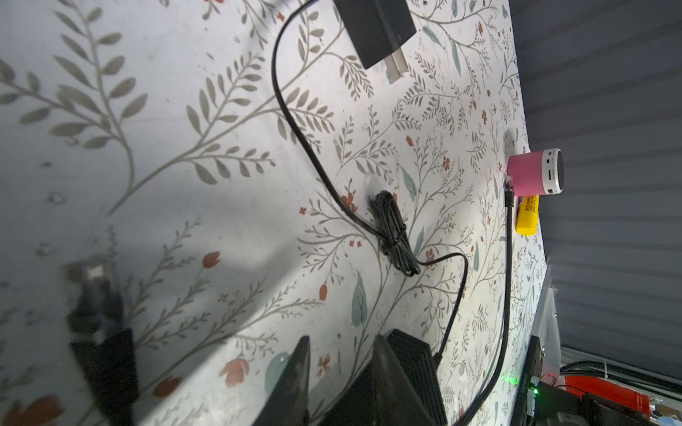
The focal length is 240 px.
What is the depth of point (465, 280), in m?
0.259
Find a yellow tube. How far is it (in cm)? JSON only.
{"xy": [526, 220], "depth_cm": 37.7}
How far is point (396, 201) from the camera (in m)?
0.183
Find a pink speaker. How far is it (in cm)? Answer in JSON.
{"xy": [534, 169], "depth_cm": 34.2}
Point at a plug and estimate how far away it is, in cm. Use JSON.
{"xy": [380, 25], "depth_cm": 14.1}
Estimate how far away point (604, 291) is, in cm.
52.8
